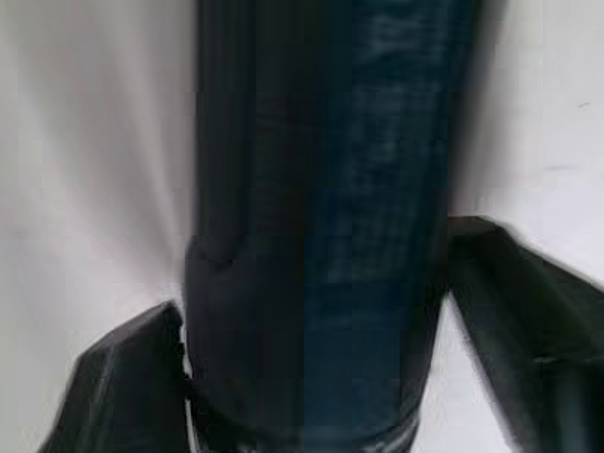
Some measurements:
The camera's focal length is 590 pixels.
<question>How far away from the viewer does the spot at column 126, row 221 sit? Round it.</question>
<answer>10 centimeters</answer>
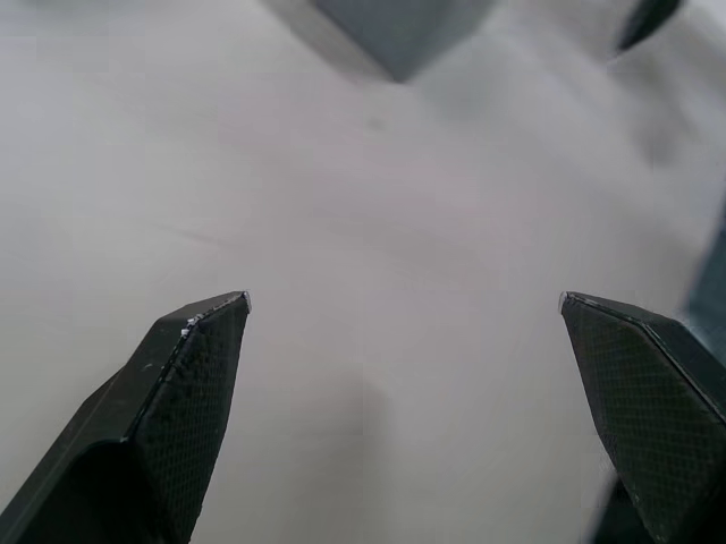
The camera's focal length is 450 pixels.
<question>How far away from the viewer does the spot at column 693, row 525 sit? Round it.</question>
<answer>6 centimeters</answer>
